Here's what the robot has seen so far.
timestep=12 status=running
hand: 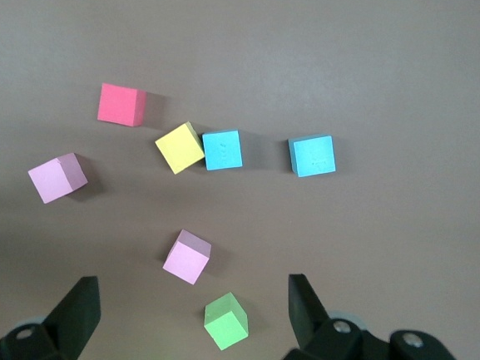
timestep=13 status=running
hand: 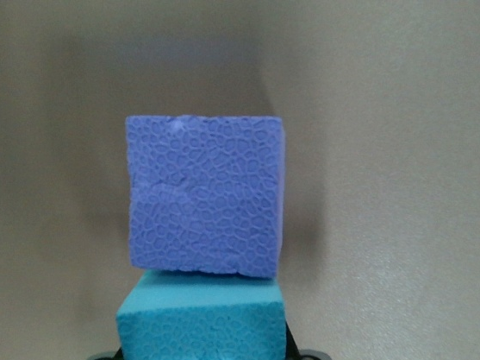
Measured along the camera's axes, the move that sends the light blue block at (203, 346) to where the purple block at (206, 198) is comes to 0.1 inches to the right, 2.1 inches up and 0.1 inches back.
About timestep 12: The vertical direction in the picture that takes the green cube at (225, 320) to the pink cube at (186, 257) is up.
